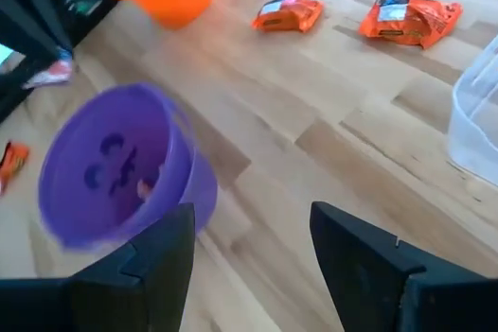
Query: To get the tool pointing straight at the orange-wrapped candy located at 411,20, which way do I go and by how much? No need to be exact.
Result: 166 millimeters right, 82 millimeters up
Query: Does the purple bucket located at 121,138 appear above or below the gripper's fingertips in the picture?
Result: above
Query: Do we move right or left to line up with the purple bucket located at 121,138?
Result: left
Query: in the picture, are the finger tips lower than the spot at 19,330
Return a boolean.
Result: false
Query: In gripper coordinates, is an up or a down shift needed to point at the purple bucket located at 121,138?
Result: down
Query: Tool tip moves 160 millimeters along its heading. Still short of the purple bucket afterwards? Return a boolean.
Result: true
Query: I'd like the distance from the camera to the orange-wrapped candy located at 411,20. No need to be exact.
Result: 300 millimeters
